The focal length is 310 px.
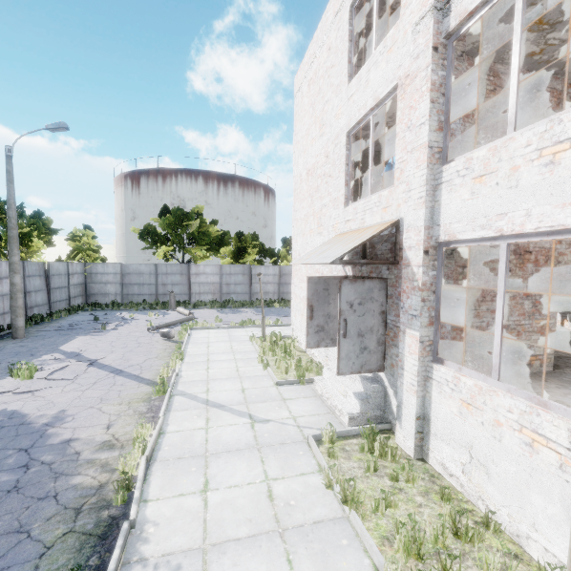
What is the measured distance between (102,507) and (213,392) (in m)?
4.22

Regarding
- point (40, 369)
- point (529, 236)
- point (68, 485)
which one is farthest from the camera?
point (40, 369)

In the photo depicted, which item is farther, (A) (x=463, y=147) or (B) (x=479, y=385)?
(A) (x=463, y=147)

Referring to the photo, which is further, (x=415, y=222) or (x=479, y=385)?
(x=415, y=222)

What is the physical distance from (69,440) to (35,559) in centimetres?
291

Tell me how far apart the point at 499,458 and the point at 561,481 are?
800 millimetres

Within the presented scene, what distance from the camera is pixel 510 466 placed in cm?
405

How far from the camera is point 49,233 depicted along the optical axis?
80.8 feet

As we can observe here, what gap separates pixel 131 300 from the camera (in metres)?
28.2

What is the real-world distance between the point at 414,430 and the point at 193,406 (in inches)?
210

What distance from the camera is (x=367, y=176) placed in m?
12.2

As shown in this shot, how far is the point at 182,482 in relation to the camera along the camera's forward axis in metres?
5.11

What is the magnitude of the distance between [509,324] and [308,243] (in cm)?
750

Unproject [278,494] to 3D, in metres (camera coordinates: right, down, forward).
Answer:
(-0.11, 3.34, 4.84)

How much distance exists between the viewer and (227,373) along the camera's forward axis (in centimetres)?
1030

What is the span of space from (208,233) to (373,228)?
26131mm

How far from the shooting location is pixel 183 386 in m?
9.22

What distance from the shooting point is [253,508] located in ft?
15.0

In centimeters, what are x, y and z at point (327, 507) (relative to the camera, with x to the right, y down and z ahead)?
(65, 336, 457)

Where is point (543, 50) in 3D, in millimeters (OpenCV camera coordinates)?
(5052, -4593, 5916)

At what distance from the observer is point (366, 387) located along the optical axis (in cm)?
730

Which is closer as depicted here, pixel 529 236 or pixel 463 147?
pixel 529 236

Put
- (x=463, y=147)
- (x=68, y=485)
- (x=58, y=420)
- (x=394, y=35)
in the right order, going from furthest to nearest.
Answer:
(x=58, y=420) > (x=394, y=35) > (x=463, y=147) > (x=68, y=485)
